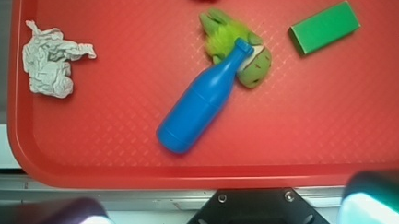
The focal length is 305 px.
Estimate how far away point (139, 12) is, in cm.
28.5
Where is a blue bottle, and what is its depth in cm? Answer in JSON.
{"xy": [200, 106], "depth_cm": 24.7}
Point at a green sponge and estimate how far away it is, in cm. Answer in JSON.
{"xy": [323, 28], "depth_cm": 27.4}
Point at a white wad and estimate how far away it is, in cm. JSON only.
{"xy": [49, 60], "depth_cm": 26.5}
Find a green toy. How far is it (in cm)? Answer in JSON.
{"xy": [234, 44], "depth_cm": 24.6}
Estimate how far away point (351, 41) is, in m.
0.290
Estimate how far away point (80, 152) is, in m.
0.275
